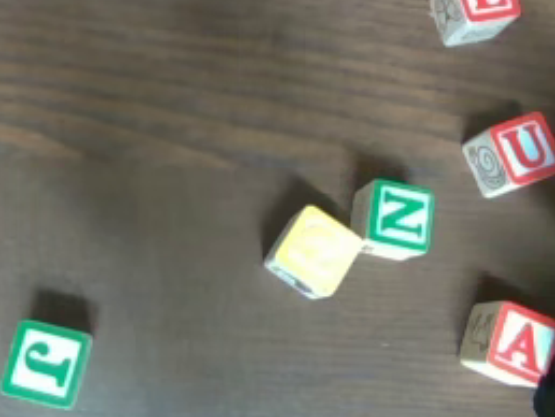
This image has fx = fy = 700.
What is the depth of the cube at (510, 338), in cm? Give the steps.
True size: about 3.3 cm
Endpoints: (495, 377), (523, 307)
Size in pixels = sqrt((523 - 495)^2 + (377 - 307)^2) = 75 px
Distance = focal length * true size / size in pixels = 700 * 3.3 / 75 = 30.8 cm
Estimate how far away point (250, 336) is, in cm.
32.5
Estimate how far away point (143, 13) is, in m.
0.363
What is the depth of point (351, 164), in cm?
35.2
